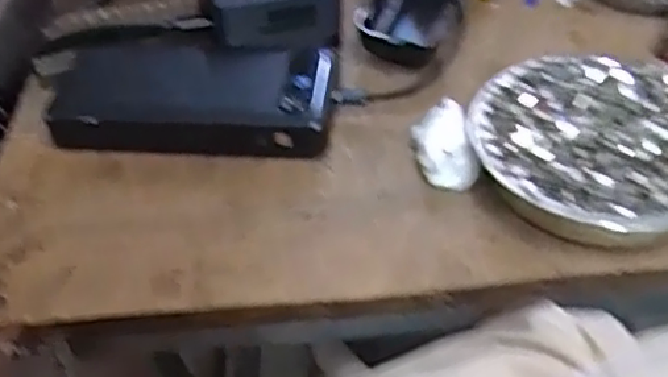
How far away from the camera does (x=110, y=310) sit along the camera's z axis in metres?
0.35

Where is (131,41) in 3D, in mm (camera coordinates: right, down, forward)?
(-122, -89, 466)

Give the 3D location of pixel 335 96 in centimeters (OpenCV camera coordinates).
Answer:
(0.1, -5.0, 42.4)

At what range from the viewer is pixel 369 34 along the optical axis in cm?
45.3

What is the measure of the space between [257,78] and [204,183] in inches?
2.58

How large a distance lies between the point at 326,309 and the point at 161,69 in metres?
0.18

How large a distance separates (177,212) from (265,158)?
56mm

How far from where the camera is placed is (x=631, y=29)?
490 millimetres

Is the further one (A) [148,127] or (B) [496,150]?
(A) [148,127]

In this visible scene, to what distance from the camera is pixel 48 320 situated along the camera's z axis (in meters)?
0.35

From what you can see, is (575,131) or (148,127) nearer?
(575,131)

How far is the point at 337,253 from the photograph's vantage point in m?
0.37

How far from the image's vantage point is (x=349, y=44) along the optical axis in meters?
0.48

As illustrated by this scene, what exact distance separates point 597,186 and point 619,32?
0.580ft

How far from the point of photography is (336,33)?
0.47 meters

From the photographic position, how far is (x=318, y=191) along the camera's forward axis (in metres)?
0.40

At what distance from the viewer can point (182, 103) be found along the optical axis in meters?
0.42

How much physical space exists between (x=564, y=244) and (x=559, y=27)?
0.621 feet

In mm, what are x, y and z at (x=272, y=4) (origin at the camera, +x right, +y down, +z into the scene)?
(-36, -105, 445)

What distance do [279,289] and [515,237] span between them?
4.36 inches
